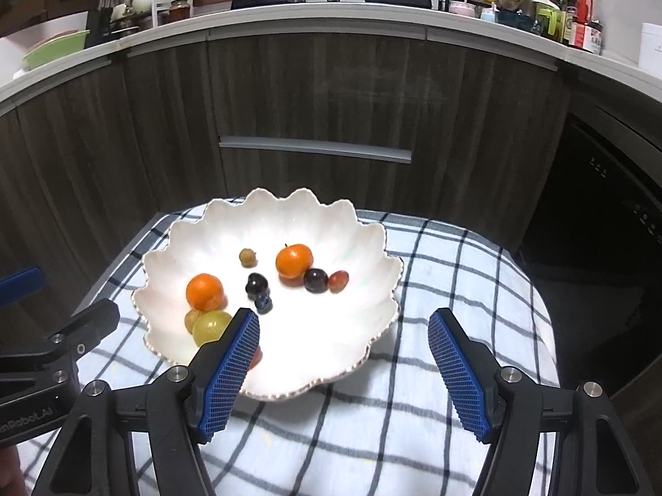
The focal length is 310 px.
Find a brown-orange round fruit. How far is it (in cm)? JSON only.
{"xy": [293, 259], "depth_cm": 34.5}
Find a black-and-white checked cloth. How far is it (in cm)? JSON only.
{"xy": [374, 451], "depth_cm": 21.7}
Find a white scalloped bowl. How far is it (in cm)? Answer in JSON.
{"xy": [315, 338], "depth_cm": 30.5}
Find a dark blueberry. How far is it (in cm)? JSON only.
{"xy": [315, 280], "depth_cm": 34.7}
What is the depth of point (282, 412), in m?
0.24
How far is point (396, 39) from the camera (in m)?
0.63
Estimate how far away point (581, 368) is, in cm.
45.1
